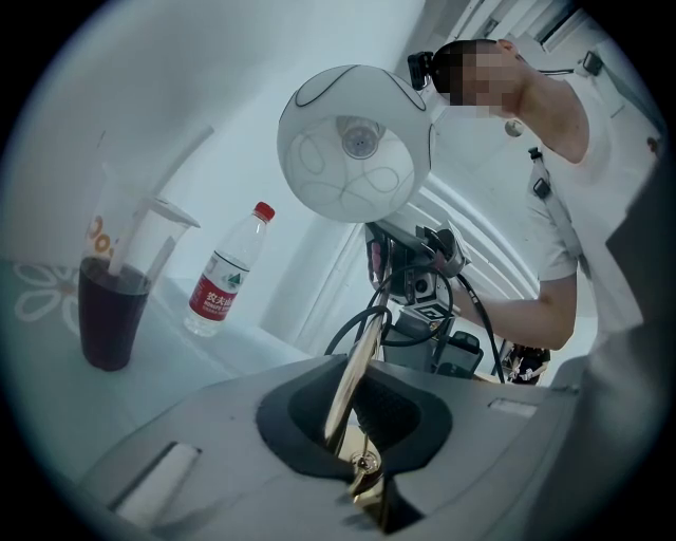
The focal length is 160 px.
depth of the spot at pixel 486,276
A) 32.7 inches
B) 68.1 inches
B)
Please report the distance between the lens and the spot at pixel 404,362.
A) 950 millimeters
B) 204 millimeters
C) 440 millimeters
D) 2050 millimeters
A)
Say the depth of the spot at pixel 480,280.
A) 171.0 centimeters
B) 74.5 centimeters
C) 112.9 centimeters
A)
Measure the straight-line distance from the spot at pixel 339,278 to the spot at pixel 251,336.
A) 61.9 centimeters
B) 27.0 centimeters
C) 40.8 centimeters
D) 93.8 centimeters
D)
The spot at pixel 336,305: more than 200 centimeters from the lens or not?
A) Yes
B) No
B)
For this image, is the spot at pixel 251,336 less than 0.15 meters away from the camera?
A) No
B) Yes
A)
